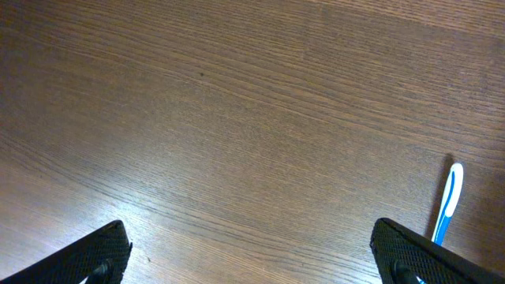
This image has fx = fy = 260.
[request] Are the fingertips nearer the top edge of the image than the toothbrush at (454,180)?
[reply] nope
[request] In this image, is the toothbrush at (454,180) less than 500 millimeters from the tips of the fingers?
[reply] yep
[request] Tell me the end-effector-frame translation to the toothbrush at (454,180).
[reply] right 184 millimeters, down 60 millimeters, forward 122 millimeters
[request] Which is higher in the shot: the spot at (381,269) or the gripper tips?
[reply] the gripper tips
